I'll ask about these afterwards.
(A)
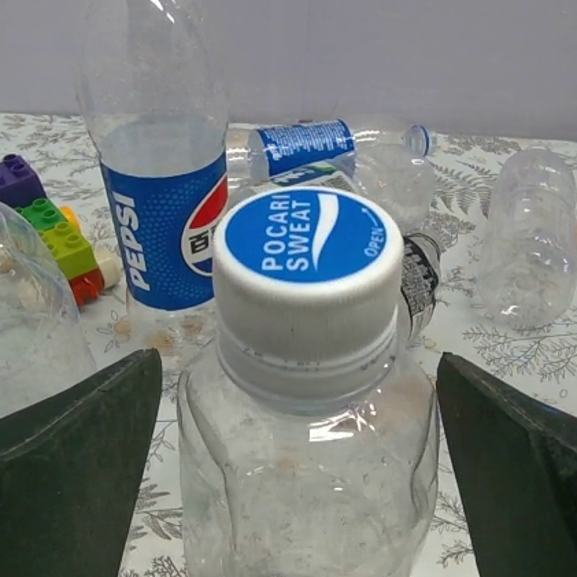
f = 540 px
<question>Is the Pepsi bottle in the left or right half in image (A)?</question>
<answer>Left.</answer>
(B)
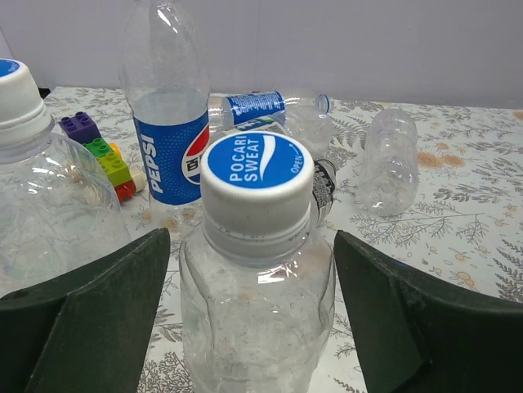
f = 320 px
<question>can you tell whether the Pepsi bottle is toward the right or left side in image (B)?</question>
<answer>Left.</answer>
